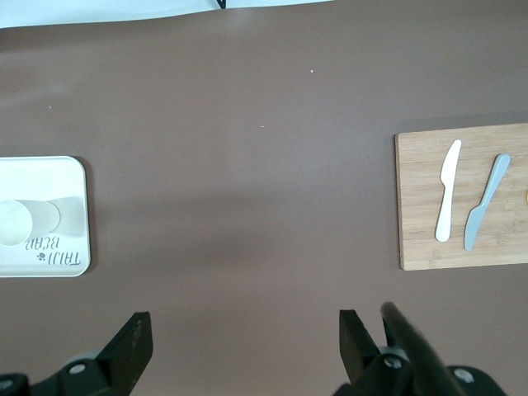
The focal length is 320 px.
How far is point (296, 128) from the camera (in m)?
0.556
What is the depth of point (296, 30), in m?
0.543
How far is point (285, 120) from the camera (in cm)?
55.6
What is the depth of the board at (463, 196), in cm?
55.6
